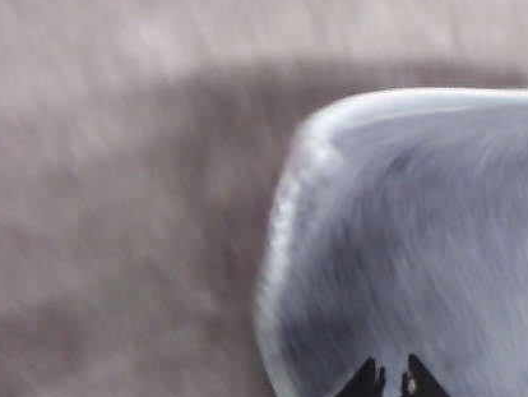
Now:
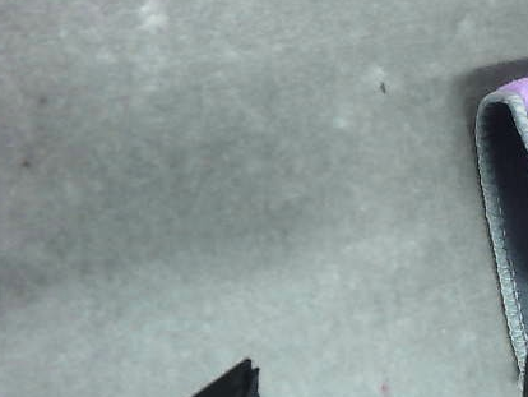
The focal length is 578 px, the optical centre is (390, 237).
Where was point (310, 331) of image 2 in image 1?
out of view
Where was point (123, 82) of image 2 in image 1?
out of view
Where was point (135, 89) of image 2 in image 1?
out of view
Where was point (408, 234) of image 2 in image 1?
out of view
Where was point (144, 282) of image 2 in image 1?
out of view
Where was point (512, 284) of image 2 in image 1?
out of view
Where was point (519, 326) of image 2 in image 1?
out of view
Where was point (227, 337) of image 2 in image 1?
out of view
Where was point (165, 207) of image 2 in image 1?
out of view
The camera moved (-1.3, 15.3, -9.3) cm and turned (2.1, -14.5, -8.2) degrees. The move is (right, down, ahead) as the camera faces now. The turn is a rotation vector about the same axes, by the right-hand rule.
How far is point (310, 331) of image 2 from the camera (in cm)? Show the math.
Same point in image 1: out of view, so can't triangulate
Depth by eye ~ 21.2 cm
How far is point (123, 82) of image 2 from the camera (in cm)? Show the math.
Same point in image 1: out of view, so can't triangulate
Depth by eye ~ 18.8 cm
